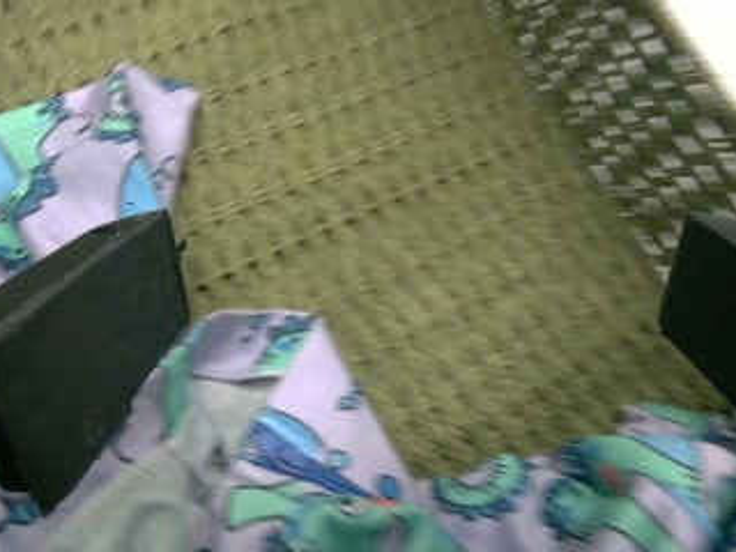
The range from the camera to pixel (238, 472) is 5.9 in.
The range from the camera to pixel (77, 385) is 2.6 in.
The range from the camera to pixel (477, 304) is 7.6 in.
The range from the camera to pixel (56, 95) is 7.5 in.
The range from the camera to pixel (10, 111) is 7.3 in.
The range from the camera to pixel (675, 208) is 7.6 in.
Along the camera's viewing axis, pixel (698, 341) is 3.1 in out.
